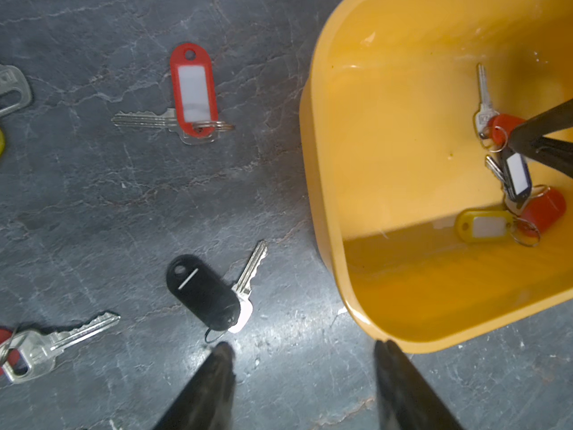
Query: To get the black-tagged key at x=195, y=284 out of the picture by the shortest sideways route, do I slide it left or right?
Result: left
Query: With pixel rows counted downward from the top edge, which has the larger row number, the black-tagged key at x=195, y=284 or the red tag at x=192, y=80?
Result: the black-tagged key
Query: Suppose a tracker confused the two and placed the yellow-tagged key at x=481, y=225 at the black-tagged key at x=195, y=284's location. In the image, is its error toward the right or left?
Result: left
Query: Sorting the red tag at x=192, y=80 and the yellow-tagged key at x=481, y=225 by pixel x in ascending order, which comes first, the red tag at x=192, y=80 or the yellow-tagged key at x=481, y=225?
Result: the red tag
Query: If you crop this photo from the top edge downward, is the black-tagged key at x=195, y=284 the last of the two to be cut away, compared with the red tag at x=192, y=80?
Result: yes
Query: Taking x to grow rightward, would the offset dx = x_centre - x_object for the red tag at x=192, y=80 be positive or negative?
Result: positive
